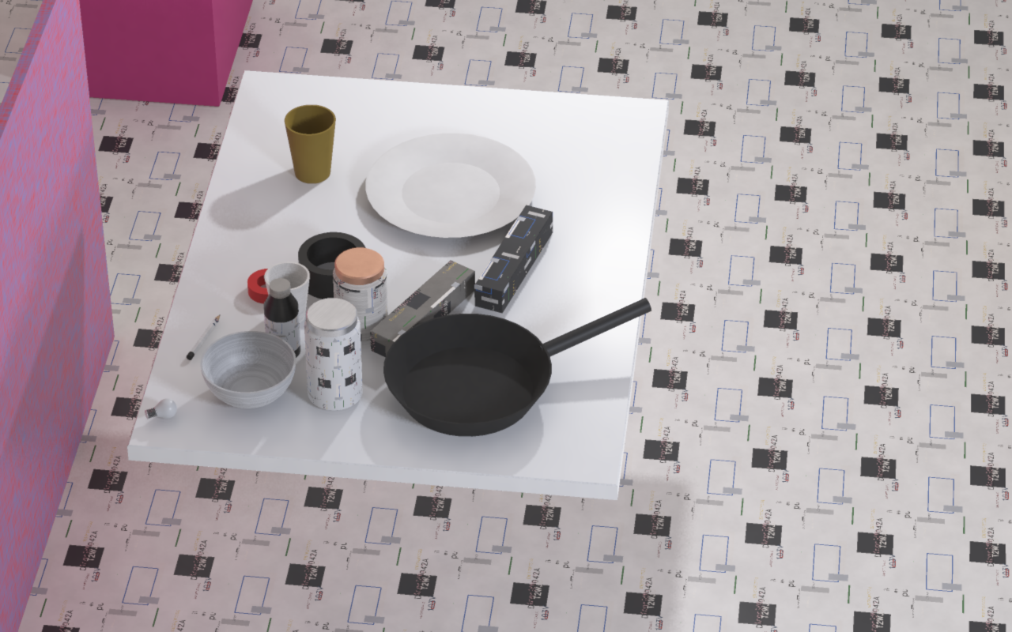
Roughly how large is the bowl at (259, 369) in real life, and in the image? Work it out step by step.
Actual span ~ 13.3 cm
Endpoints: (201, 369), (294, 369)
Span in pixels = 294 - 201 = 93 px
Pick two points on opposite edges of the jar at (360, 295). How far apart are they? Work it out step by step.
Actual span ~ 13.5 cm
Endpoints: (358, 248), (362, 340)
Span in pixels = sqrt((362 - 358)**2 + (340 - 248)**2) = 92 px
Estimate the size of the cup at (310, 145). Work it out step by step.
Actual span ~ 12.2 cm
Endpoints: (310, 104), (310, 183)
Span in pixels = 183 - 104 = 79 px
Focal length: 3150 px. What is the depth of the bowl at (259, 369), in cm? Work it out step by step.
Distance from the camera = focal length * actual span / span in pixels = 3150 * 13.3 / 93 = 450.5 cm
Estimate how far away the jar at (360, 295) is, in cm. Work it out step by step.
Distance from the camera = focal length * actual span / span in pixels = 3150 * 13.5 / 92 = 462.2 cm
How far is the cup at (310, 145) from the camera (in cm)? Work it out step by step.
Distance from the camera = focal length * actual span / span in pixels = 3150 * 12.2 / 79 = 486.5 cm
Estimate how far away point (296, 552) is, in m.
5.111
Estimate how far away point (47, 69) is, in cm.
488.2
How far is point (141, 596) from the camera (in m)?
5.035
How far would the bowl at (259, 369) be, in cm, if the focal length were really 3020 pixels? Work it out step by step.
Distance from the camera = focal length * actual span / span in pixels = 3020 * 13.3 / 93 = 431.9 cm
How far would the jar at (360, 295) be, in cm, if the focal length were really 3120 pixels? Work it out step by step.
Distance from the camera = focal length * actual span / span in pixels = 3120 * 13.5 / 92 = 457.8 cm
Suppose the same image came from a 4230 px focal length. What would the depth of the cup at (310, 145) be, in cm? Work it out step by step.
Distance from the camera = focal length * actual span / span in pixels = 4230 * 12.2 / 79 = 653.2 cm
